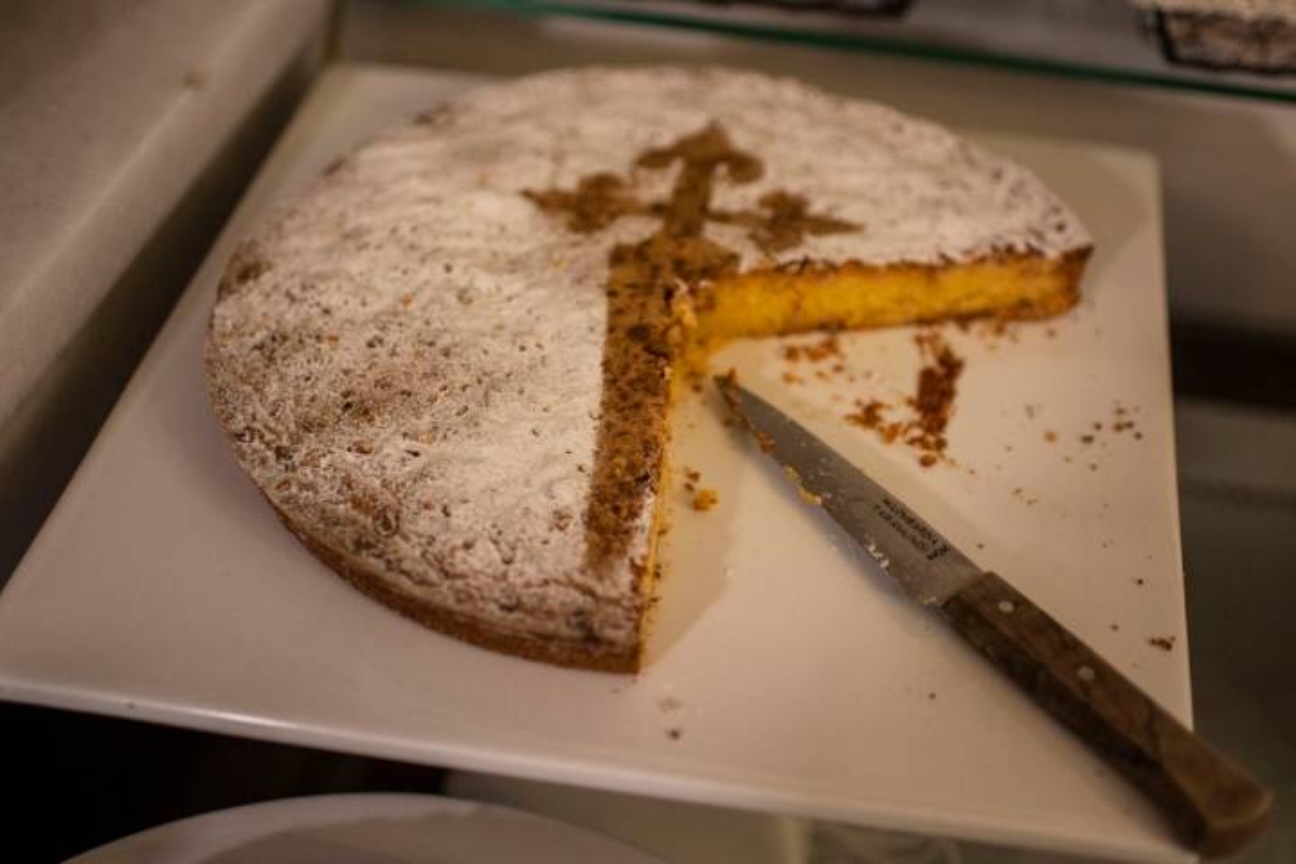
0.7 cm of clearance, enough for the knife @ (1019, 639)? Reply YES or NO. NO
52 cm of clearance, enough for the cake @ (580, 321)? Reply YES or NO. YES
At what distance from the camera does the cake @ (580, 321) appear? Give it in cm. 59.8 cm
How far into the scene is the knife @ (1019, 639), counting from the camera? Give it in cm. 52.5 cm
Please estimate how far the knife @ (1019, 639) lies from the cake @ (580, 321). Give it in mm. 165 mm
